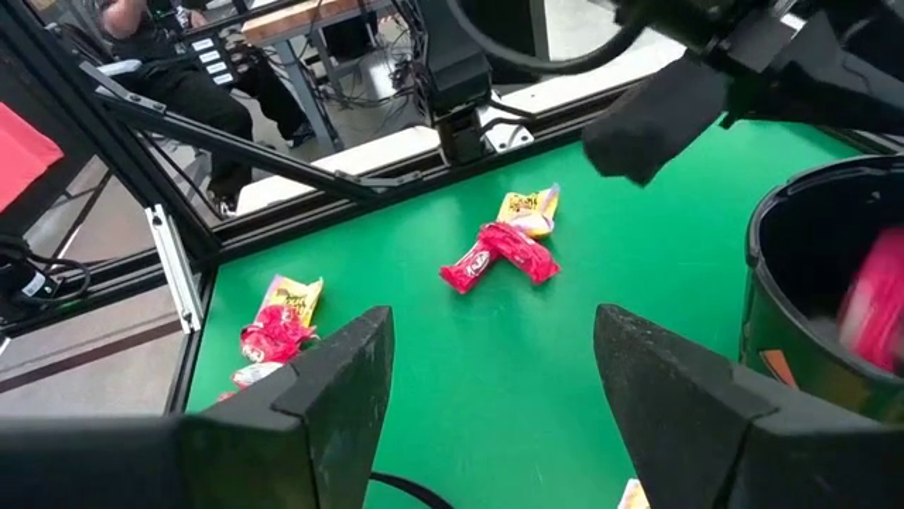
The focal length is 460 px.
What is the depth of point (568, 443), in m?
0.326
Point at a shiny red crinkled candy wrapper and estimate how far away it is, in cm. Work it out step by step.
Position in the image: (271, 338)
Endpoints: (251, 359), (297, 312)
Size in pixels = √((297 − 251)² + (359 − 312)²) = 66 px
True size ≈ 6.0 cm
Depth = focal length × true size ÷ size in pixels = 460 × 6.0 ÷ 66 = 41.8 cm
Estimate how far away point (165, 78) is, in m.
1.685
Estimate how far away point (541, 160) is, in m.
0.584
